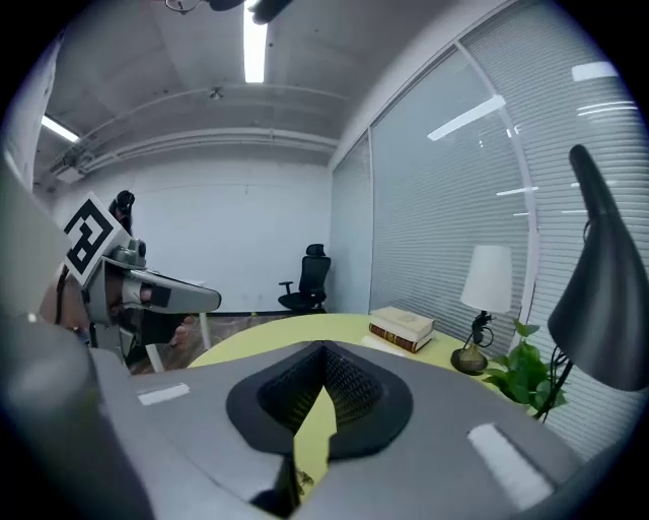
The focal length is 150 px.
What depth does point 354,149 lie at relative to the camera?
1.625 m

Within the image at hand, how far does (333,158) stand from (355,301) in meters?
2.294

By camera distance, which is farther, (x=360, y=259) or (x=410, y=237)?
(x=360, y=259)

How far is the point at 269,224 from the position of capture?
2356 millimetres

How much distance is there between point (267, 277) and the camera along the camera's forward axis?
2411 millimetres

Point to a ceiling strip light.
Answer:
(254, 42)

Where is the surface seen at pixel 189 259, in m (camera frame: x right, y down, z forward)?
(-2.203, -0.052, 2.014)

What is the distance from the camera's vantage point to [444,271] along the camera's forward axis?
69.4 cm

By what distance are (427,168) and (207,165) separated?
307.8cm

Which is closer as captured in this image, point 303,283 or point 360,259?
point 360,259

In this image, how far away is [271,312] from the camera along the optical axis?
245.7cm

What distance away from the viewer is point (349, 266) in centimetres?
180.9

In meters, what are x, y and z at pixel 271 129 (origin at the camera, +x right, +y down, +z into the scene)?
(-0.746, -1.869, 1.683)

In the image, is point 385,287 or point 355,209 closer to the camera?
point 385,287

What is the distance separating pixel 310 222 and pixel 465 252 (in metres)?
2.236

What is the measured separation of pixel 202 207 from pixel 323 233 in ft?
6.861

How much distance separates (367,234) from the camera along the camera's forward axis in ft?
4.687

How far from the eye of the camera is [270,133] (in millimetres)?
1717
